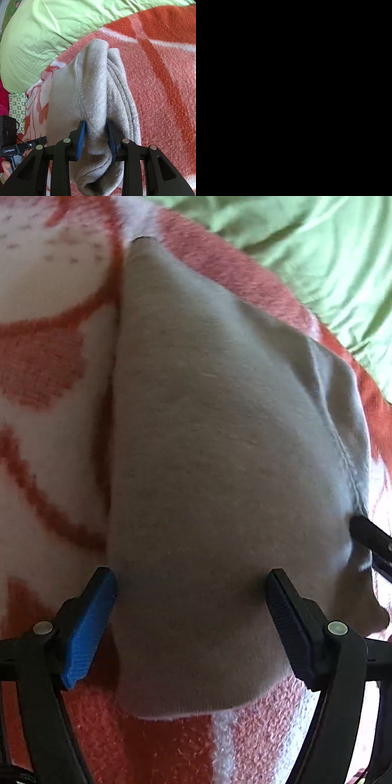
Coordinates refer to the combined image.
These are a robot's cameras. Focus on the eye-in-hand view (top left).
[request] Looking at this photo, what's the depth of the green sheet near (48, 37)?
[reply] 23.3 cm or so.
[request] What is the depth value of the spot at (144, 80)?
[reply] 14.0 cm from the camera.
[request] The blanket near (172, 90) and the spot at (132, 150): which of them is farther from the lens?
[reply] The blanket near (172, 90) is the more distant one.
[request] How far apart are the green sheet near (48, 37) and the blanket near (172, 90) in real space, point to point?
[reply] Best guess: 36.2 cm.
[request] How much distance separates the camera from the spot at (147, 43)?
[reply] Its depth is about 15.4 cm.
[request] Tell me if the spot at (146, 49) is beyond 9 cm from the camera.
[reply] yep
